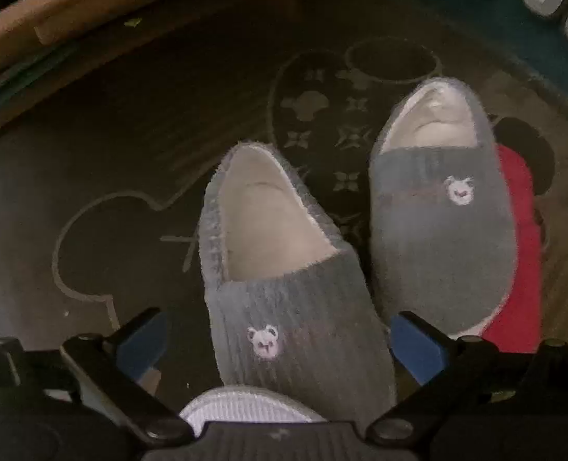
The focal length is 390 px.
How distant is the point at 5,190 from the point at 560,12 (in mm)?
788

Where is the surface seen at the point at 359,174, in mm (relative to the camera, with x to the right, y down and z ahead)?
(75, -55, 375)

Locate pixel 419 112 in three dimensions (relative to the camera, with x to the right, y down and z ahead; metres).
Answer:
(0.123, -0.107, 0.324)

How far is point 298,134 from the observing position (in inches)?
15.81

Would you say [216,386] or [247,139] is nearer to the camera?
[216,386]

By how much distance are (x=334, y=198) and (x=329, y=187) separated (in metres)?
0.01

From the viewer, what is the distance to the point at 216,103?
426 millimetres

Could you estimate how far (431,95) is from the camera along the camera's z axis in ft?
1.08

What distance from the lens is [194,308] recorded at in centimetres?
30.3

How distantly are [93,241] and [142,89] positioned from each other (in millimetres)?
217

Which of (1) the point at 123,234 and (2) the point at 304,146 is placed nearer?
(1) the point at 123,234

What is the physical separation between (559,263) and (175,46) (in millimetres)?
551

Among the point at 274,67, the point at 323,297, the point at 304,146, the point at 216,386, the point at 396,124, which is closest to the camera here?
the point at 323,297

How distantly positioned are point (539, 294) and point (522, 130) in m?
0.25

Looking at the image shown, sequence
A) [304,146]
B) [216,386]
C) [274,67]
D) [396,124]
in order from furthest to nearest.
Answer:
1. [274,67]
2. [304,146]
3. [396,124]
4. [216,386]

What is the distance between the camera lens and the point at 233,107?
0.42m

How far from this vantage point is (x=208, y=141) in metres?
0.40

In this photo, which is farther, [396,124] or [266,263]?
[396,124]

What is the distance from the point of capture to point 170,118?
1.357ft

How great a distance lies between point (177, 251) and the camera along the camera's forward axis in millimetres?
330

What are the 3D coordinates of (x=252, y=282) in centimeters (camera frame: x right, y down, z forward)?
(-1.9, 3.1, 22.8)

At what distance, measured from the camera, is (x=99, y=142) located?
39.7 cm
